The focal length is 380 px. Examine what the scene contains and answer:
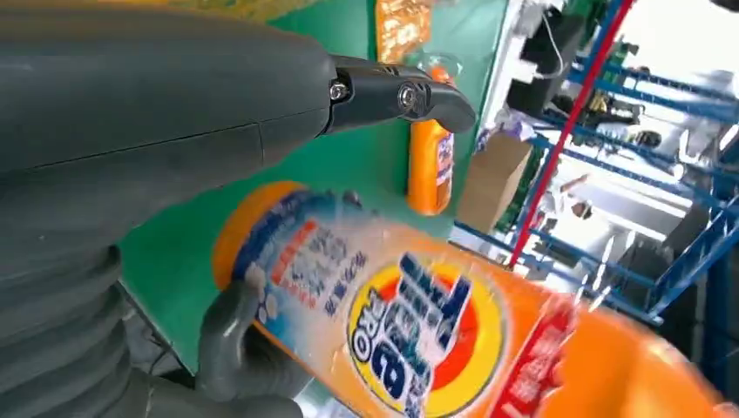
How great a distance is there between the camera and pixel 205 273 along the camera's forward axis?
1.238 feet

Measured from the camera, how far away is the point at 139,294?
12.66 inches

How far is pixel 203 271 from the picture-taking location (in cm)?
37.3

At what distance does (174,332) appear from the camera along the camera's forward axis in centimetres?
37.4

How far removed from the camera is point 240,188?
14.69 inches

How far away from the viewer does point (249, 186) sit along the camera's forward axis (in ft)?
1.250

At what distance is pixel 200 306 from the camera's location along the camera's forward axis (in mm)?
390
